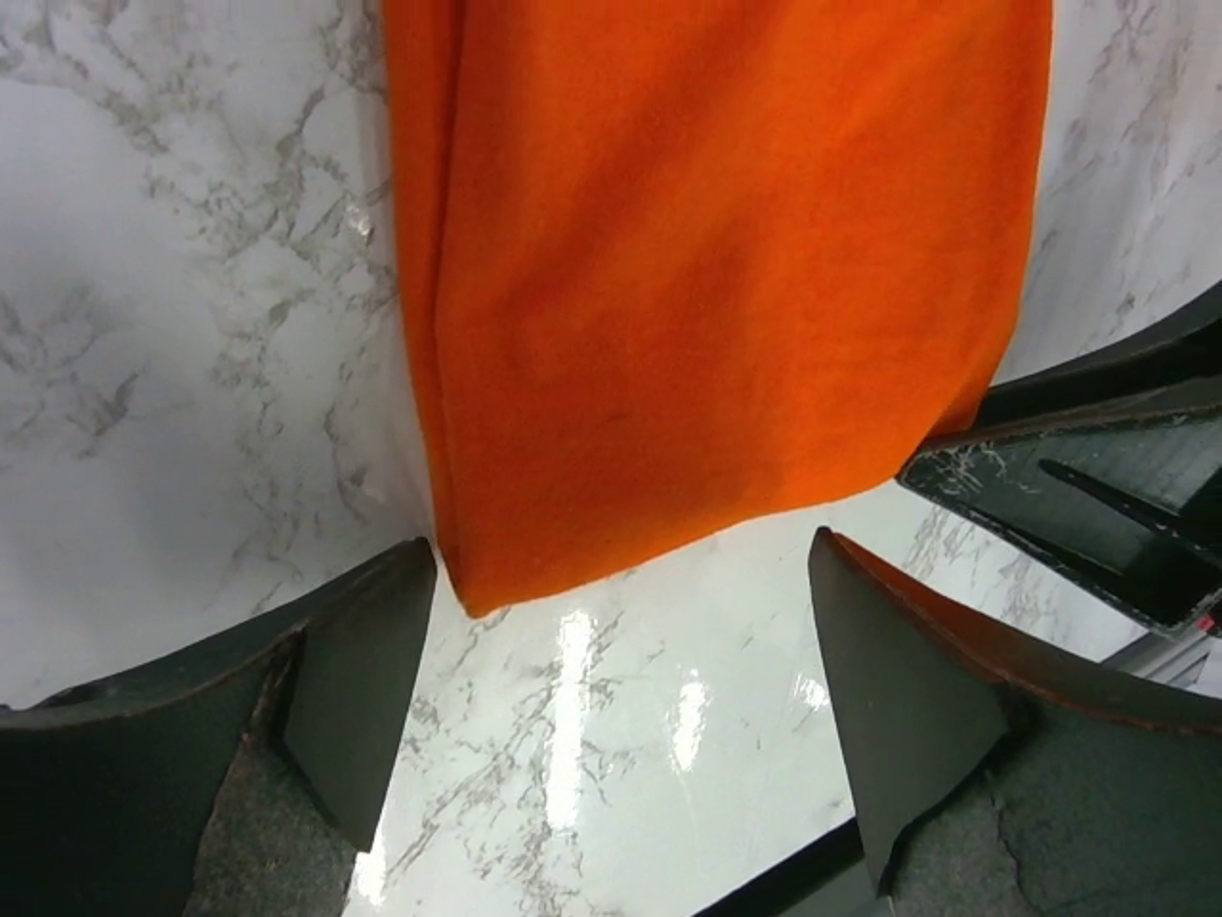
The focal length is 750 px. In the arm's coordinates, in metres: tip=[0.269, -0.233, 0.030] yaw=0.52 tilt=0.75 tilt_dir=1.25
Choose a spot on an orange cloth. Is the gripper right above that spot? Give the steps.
Orange cloth: at (715, 234)
Where the gripper would land: (601, 546)
Error right in the picture ~ 0.028 m
Error up in the picture ~ 0.059 m
Picture right, in the arm's axes = (cos(yaw), sin(yaw)) = (cos(0.52), sin(0.52)) = (0.868, 0.497)
Picture up, in the arm's axes = (-sin(yaw), cos(yaw)) = (-0.497, 0.868)
Move = error right * picture right + error up * picture up = 0.028 * (0.868, 0.497) + 0.059 * (-0.497, 0.868) = (-0.005, 0.065) m
Goal = tip + move = (0.269, -0.233) + (-0.005, 0.065) = (0.264, -0.168) m
Distance to move = sqrt((-0.005)**2 + 0.065**2) = 0.065 m
Lined up (within 0.02 m)? 0.065 >= 0.02, so no
